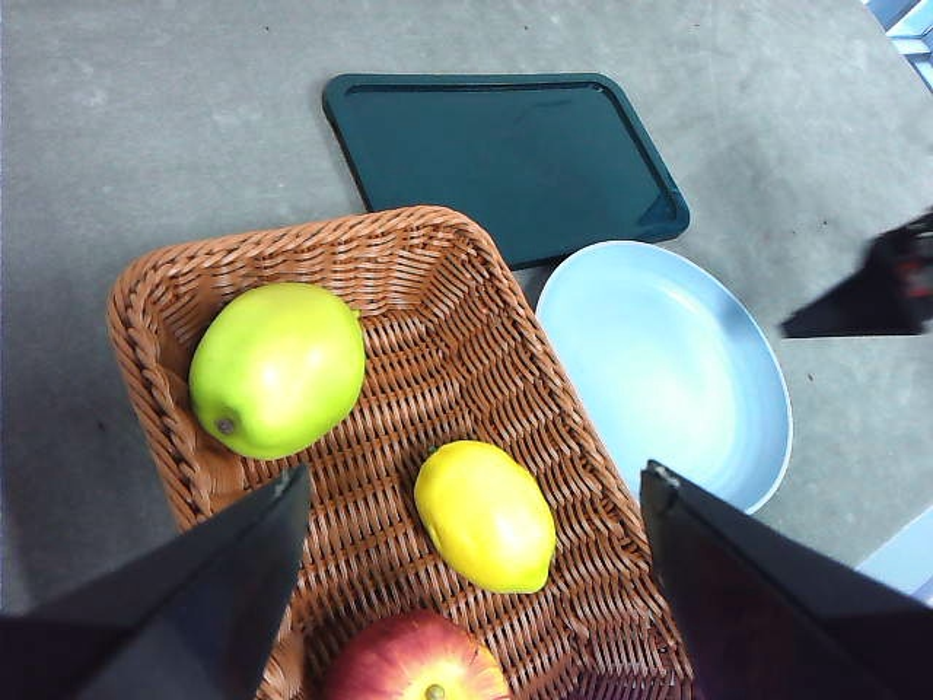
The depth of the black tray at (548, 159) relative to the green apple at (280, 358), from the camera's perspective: farther.
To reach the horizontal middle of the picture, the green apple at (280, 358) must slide right.
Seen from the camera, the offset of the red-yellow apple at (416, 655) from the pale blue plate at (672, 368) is 16.5 cm to the left, 11.3 cm down and 20.1 cm back.
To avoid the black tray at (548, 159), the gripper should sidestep left.
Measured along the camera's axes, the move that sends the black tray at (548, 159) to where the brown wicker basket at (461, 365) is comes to 6.5 cm to the left, 15.7 cm down and 12.4 cm back.
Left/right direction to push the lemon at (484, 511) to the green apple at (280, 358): left.
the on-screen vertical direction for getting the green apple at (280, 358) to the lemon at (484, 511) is down
